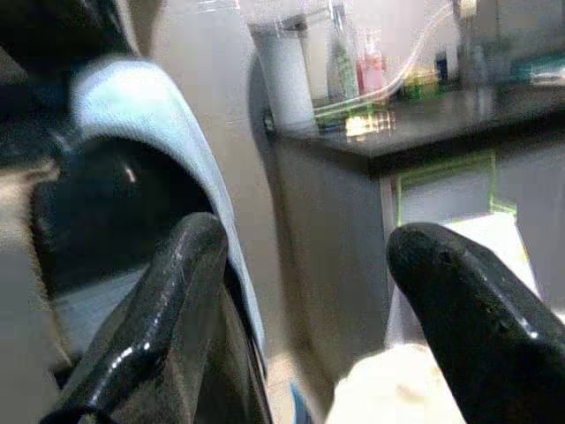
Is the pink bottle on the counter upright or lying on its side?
Upright
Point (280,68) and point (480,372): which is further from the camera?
Point (280,68)
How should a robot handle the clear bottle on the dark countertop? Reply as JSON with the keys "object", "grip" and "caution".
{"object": "clear bottle", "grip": "hold it gently around the body and keep it vertical", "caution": "avoid knocking over the items next to it"}
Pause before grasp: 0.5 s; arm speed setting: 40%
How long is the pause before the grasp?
0.5 s
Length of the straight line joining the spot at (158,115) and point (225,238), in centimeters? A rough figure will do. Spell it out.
Fourteen centimetres
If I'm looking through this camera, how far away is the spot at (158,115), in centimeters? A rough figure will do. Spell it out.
Twenty-two centimetres
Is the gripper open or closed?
Open
